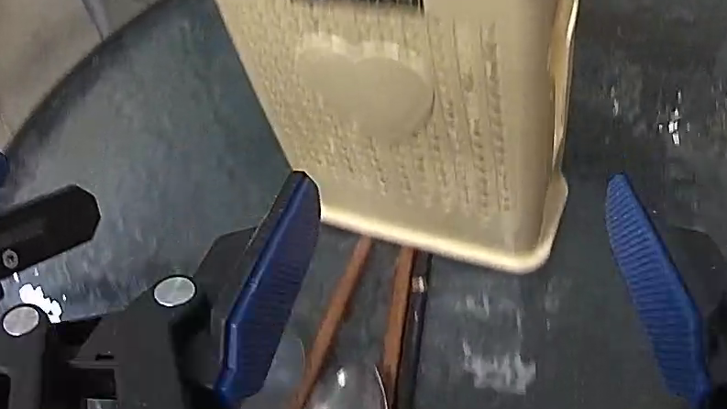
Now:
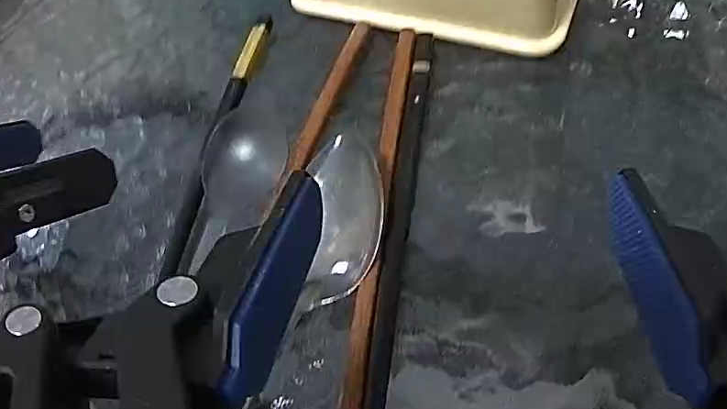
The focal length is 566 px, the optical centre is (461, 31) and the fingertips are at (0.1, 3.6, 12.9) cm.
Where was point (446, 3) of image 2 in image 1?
[441, 228]
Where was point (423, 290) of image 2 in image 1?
out of view
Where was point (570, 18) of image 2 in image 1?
[555, 227]
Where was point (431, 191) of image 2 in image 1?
[432, 366]
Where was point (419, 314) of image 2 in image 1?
out of view
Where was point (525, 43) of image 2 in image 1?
[513, 261]
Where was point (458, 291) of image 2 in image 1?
out of view
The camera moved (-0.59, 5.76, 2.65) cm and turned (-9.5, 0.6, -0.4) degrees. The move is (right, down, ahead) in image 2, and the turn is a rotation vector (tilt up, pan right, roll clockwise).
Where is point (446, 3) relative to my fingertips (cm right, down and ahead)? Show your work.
Same point in image 1: (441, 228)
Lens distortion: small
Corrected for the turn = (441, 228) rotated by (9.5, -0.6, 0.4) degrees = (435, 128)
Parallax in y = 128 - 3 = 125 px
Pixels from centre = 128 - 31 = 97 px
Depth = (focal length · move down - pixels from centre · move ahead) / parallax = (566 · 5.76 - 97 · 2.65) / 125 = (3260.16 - 257.05) / 125 = 3003.11 / 125 = 24.0 cm
Right of the camera = (x - centre x) · depth / focal length = (446 - 461) · 24.0 / 566 = -0.6 cm
Down from the camera = (y - centre y) · depth / focal length = (3 - 31) · 24.0 / 566 = -1.2 cm
From the fingertips = (right, down, depth) - fingertips = (-0.6, -1.2, 24.0) - (0.1, 3.6, 12.9) = (-0.7, -4.8, 11.1) cm
Would closing now pinch that exact spot? no
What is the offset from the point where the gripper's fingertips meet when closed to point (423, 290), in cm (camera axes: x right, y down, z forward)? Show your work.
Same point in image 1: out of view, so can't triangulate
Depth ≈ 16.2 cm
Right of the camera ≈ -1.2 cm
Down from the camera ≈ 8.0 cm
From the fingertips = (right, down, depth) - fingertips = (-1.2, 8.0, 16.2) - (0.1, 3.6, 12.9) = (-1.3, 4.4, 3.3) cm
Would closing now pinch that exact spot? no
